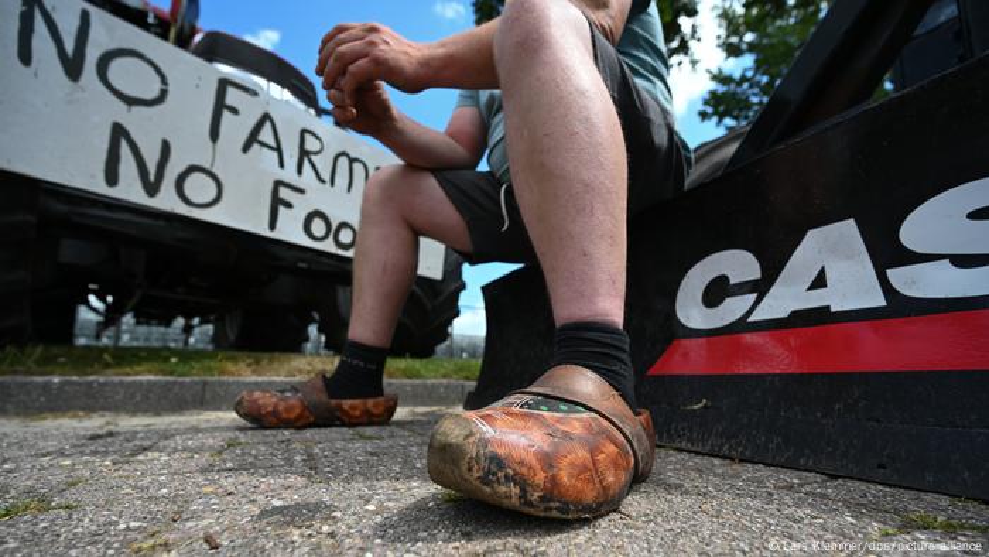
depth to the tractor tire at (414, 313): 89.8 inches
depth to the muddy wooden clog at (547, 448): 22.5 inches
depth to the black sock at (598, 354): 27.2 inches
